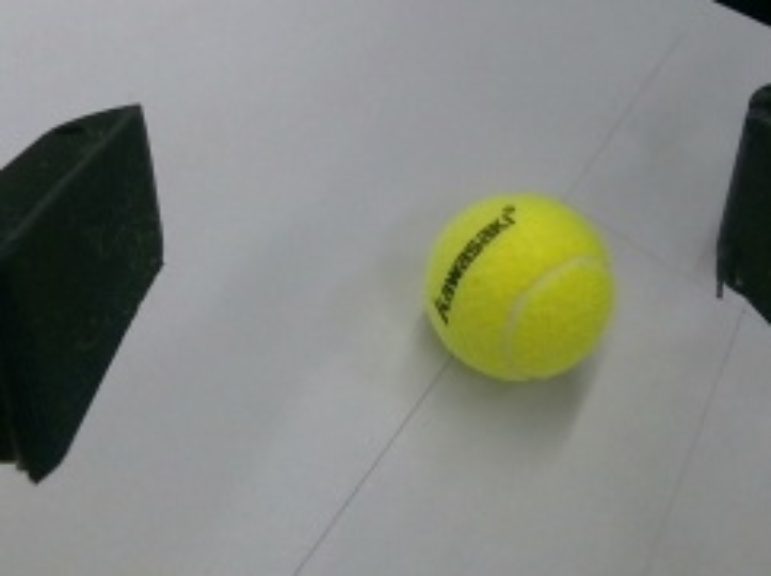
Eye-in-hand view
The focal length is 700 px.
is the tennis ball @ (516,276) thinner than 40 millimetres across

nope

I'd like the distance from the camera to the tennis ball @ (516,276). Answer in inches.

Estimated at 8.8 inches.

